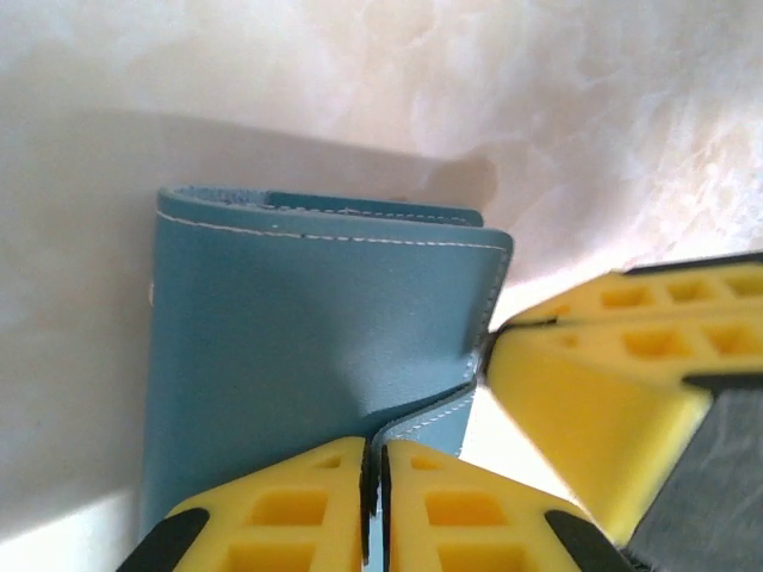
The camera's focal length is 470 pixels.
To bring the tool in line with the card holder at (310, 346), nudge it left.
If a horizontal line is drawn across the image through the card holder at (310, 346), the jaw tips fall below it.
